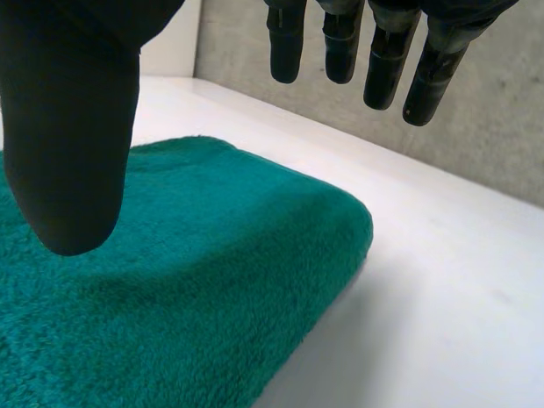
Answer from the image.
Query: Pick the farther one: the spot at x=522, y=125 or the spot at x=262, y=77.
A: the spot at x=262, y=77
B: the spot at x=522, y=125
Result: A
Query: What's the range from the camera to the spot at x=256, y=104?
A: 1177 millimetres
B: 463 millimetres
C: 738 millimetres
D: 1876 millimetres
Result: C
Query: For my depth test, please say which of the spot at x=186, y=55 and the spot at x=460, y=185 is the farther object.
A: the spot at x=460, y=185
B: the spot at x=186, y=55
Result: B
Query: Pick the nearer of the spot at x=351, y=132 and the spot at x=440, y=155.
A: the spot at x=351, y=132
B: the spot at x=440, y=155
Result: B
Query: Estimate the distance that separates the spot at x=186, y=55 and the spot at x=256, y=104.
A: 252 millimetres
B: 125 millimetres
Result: A
